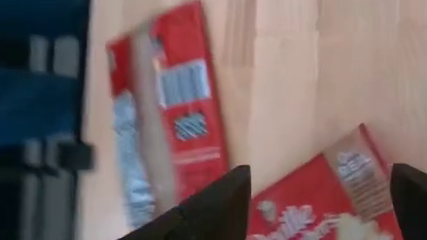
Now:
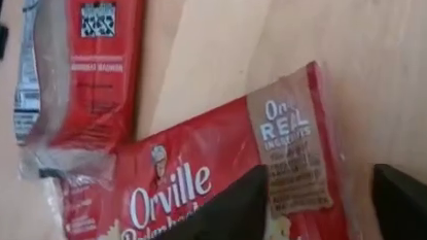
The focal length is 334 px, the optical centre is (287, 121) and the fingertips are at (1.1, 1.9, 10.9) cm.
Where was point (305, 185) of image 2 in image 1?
[378, 198]
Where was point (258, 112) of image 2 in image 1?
[334, 161]
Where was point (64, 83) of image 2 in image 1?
[170, 176]
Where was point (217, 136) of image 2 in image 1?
[309, 183]
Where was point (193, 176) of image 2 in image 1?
[298, 213]
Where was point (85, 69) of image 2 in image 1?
[189, 162]
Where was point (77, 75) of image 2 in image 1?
[182, 167]
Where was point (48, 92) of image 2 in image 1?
[159, 185]
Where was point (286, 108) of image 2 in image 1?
[352, 154]
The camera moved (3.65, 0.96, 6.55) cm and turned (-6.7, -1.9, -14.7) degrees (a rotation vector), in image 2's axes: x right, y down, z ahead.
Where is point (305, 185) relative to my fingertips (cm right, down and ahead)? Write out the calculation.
Same point in image 1: (378, 198)
Lens distortion: small
Without the rotation = (378, 198) rotated by (6.7, 1.9, 14.7) degrees = (370, 180)
Disparity in x = 370 − 305 = 65 px
Pixels from centre = 370 − 287 = 83 px
Depth = (focal length × move right − pixels from centre × move ahead) / disparity = (334 × 3.65 − 83 × 6.55) / 65 = (1219.1 − 543.65) / 65 = 675.45 / 65 = 10.4 cm
Right of the camera = (x − centre x) × depth / focal length = (305 − 287) × 10.4 / 334 = 0.6 cm
Down from the camera = (y − centre y) × depth / focal length = (185 − 121) × 10.4 / 334 = 2.0 cm
From the fingertips = (right, down, depth) − fingertips = (0.6, 2.0, 10.4) − (1.1, 1.9, 10.9) = (-0.5, 0.1, -0.5) cm
Would the fingertips close on that exact spot? yes
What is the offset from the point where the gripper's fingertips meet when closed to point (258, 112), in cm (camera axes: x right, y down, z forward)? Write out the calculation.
Same point in image 1: (334, 161)
Lens distortion: small
Without the rotation = (334, 161) rotated by (6.7, 1.9, 14.7) degrees = (338, 134)
Disparity in x = 338 − 258 = 80 px
Pixels from centre = 338 − 287 = 51 px
Depth = (focal length × move right − pixels from centre × move ahead) / disparity = (334 × 3.65 − 51 × 6.55) / 80 = (1219.1 − 334.05) / 80 = 885.05 / 80 = 11.1 cm
Right of the camera = (x − centre x) × depth / focal length = (258 − 287) × 11.1 / 334 = -1.0 cm
Down from the camera = (y − centre y) × depth / focal length = (112 − 121) × 11.1 / 334 = -0.3 cm
From the fingertips = (right, down, depth) − fingertips = (-1.0, -0.3, 11.1) − (1.1, 1.9, 10.9) = (-2.1, -2.2, 0.2) cm
Would the fingertips close on that exact spot? no
